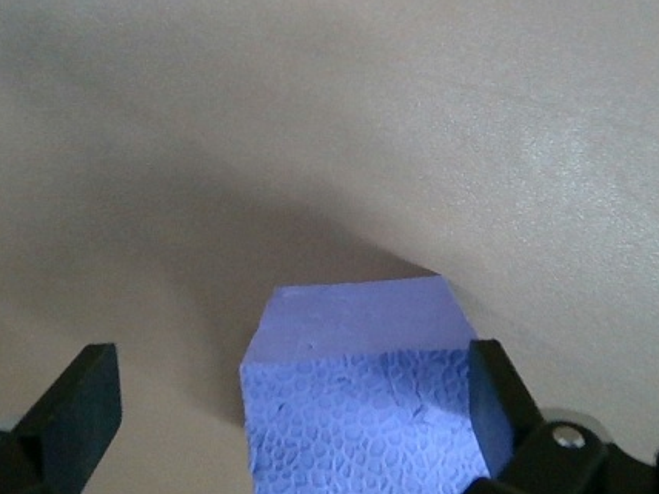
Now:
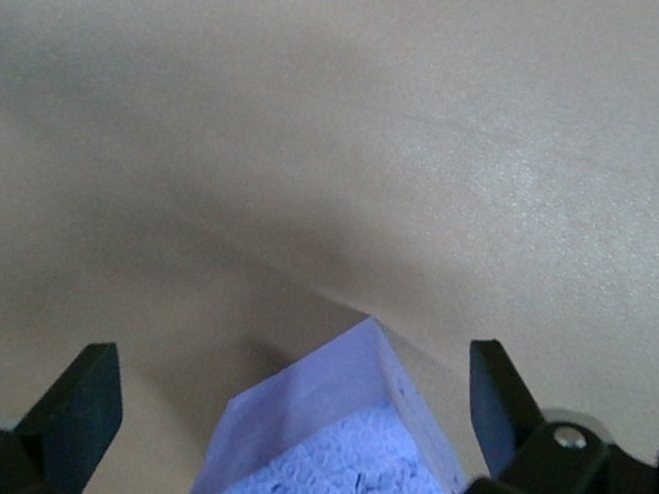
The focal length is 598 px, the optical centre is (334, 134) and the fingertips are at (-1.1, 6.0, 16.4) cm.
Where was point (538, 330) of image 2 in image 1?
[585, 299]
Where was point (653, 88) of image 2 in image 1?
out of view
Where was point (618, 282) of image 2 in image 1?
out of view
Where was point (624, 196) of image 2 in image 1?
out of view
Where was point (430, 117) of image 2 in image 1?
[480, 85]
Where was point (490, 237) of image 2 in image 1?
[539, 206]
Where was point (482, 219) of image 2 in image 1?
[531, 188]
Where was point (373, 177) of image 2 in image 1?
[421, 145]
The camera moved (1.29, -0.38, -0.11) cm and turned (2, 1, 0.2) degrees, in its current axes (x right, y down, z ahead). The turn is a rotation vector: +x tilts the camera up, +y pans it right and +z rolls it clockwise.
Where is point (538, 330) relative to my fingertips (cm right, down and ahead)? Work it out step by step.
Same point in image 1: (585, 299)
Lens distortion: small
With the camera's turn undone = (585, 299) rotated by (-2, -1, -0.2) degrees = (576, 320)
Shift in x = 576 - 538 = 38 px
Pixels from centre = 576 - 334 = 242 px
Depth = (focal length * move right - pixels from centre * move ahead) / shift = (598 * 1.29 - 242 * (-0.11)) / 38 = (771.42 - (-26.62)) / 38 = 798.04 / 38 = 21.0 cm
Right of the camera = (x - centre x) * depth / focal length = (538 - 334) * 21.0 / 598 = 7.2 cm
Down from the camera = (y - centre y) * depth / focal length = (330 - 134) * 21.0 / 598 = 6.9 cm
From the fingertips = (right, down, depth) - fingertips = (7.2, 6.9, 21.0) - (-1.1, 6.0, 16.4) = (8.3, 0.9, 4.6) cm
Is that point where the fingertips would close? no
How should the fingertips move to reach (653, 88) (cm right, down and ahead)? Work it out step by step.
Same point in image 1: out of view, so can't triangulate
Estimated depth ≈ 20.2 cm
Right of the camera = (x - centre x) * depth / focal length = (653 - 334) * 20.2 / 598 = 10.8 cm
Down from the camera = (y - centre y) * depth / focal length = (88 - 134) * 20.2 / 598 = -1.6 cm
From the fingertips = (right, down, depth) - fingertips = (10.8, -1.6, 20.2) - (-1.1, 6.0, 16.4) = (11.9, -7.6, 3.8) cm
Is that point where the fingertips would close? no
